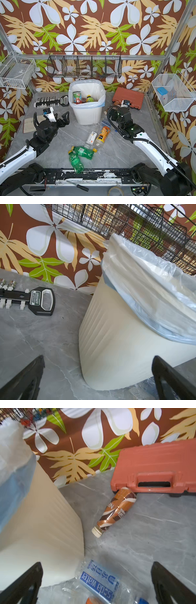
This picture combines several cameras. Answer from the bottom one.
How far would my fingertips travel in a straight line to get to the brown bottle at 115,511 (metres)?
Answer: Around 0.230 m to the brown bottle at 115,511.
